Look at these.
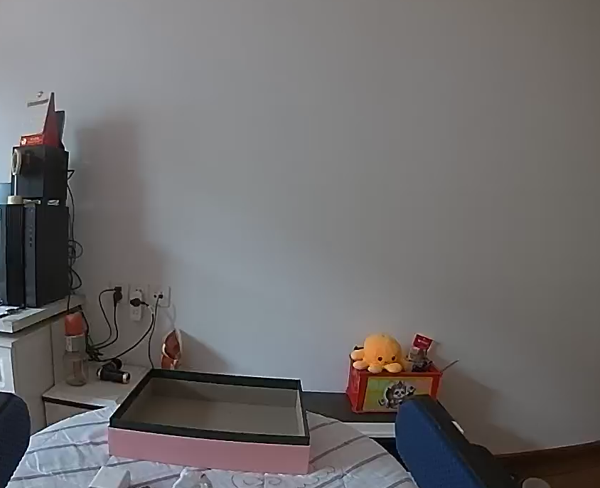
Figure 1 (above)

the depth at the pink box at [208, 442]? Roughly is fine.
Roughly 53 cm.
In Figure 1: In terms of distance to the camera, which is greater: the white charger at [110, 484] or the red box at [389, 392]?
The red box.
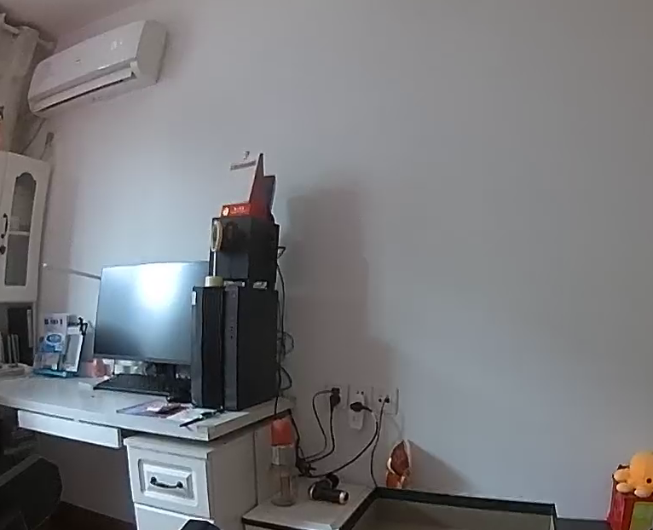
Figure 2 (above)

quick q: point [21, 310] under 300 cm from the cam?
Yes.
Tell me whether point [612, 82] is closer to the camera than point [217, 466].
No.
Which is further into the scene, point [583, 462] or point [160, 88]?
Point [160, 88].
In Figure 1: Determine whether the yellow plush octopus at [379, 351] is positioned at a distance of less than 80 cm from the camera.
No.
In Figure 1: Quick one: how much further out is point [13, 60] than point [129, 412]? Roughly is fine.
Roughly 99 cm.
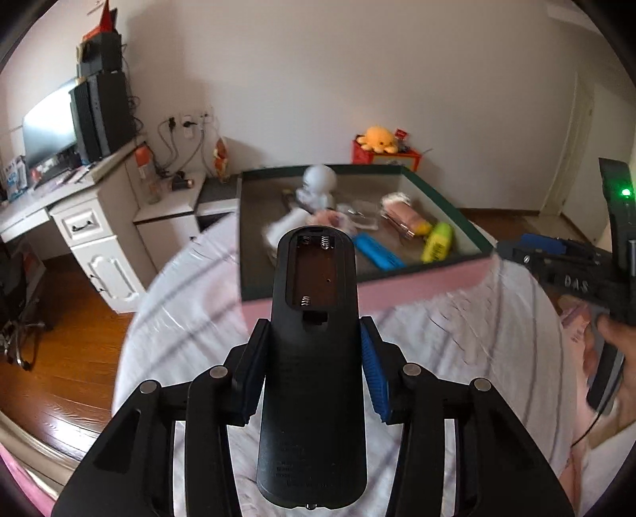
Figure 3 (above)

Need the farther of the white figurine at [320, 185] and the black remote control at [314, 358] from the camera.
The white figurine.
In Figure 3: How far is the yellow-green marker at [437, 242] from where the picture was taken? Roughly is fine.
Roughly 27 cm.
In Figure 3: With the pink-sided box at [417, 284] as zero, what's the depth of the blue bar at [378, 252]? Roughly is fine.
Roughly 5 cm.
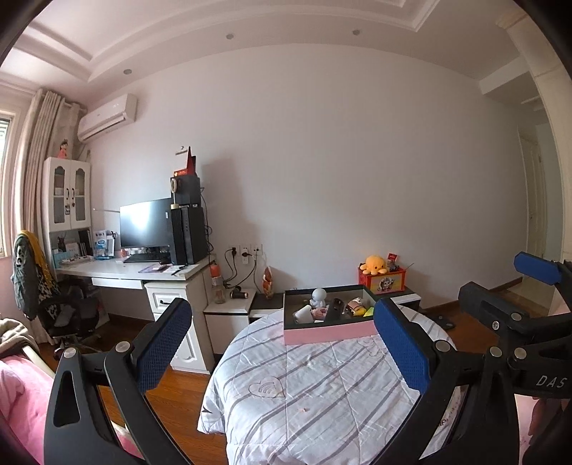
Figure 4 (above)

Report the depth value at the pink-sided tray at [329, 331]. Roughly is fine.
Roughly 49 cm.
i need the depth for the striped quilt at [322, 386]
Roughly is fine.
Roughly 33 cm.
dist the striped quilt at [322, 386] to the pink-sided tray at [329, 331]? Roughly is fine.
Roughly 17 cm.
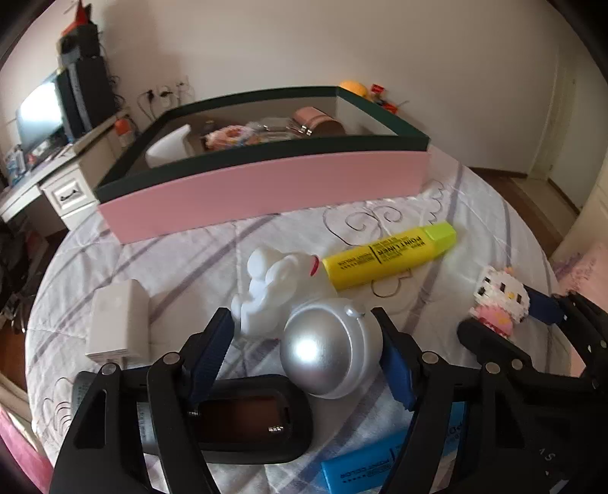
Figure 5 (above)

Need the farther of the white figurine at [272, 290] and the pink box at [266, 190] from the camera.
The pink box.
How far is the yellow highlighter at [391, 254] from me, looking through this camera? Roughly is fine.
Roughly 14 cm.
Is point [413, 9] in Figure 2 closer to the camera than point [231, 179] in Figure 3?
No.
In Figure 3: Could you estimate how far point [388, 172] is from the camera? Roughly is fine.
Roughly 39 cm.
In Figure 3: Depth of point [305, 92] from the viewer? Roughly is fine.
Roughly 99 cm.
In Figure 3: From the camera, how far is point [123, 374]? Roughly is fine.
Roughly 16 cm.
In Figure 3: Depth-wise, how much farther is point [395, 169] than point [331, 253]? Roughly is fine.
Roughly 25 cm.
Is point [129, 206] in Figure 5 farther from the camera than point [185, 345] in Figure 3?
No.
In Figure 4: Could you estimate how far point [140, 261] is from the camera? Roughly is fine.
Roughly 146 cm.
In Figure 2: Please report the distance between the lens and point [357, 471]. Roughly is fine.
Roughly 167 cm.
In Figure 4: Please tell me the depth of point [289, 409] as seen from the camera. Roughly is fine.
Roughly 29 cm.
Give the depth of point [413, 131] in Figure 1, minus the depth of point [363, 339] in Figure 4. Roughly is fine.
123 cm.
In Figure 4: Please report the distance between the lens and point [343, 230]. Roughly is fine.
Roughly 160 cm.
